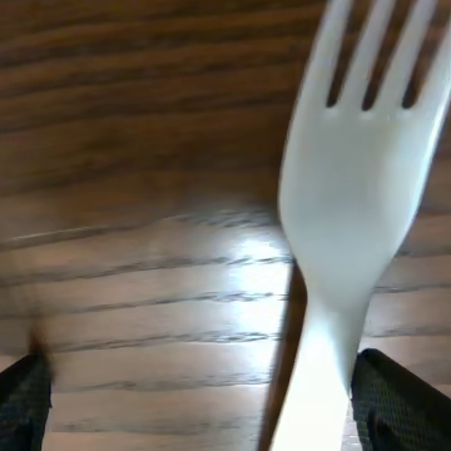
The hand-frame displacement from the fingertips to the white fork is 1.2 inches right, 1.5 inches up and 0.2 inches forward.
